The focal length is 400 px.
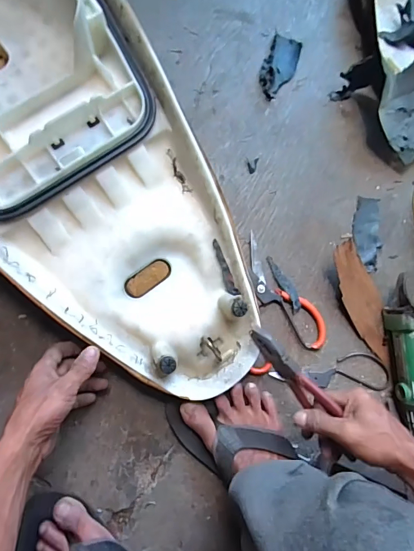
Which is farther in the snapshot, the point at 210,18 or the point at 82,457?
the point at 210,18

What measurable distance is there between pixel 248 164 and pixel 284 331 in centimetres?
25.8

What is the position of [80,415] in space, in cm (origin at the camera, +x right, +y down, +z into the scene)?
(-16.8, 18.7, 53.7)

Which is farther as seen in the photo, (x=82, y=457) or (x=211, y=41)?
(x=211, y=41)

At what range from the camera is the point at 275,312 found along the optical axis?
1.920 ft

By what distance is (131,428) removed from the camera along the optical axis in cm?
54.4

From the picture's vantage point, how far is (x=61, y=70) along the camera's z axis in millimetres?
527

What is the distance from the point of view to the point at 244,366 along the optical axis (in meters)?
0.538

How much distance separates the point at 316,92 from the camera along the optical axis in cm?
64.1

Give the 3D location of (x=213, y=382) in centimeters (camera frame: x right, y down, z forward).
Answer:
(0.8, 14.4, 53.7)

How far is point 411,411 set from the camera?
0.552 metres

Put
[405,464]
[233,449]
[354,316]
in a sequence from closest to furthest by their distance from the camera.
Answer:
[405,464] → [233,449] → [354,316]

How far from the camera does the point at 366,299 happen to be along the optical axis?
590 millimetres

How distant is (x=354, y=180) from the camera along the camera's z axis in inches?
24.91

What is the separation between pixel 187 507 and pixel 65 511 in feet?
0.513

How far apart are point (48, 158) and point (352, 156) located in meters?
0.452

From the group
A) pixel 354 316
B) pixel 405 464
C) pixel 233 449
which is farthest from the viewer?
pixel 354 316

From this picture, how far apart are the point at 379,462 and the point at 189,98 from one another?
0.550 metres

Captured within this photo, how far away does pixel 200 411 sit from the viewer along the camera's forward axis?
1.737 feet

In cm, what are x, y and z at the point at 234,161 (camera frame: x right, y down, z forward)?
(4.1, -17.4, 61.3)

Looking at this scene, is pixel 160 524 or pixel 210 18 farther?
pixel 210 18

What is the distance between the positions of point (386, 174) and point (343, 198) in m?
0.084

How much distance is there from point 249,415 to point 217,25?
58.9 cm
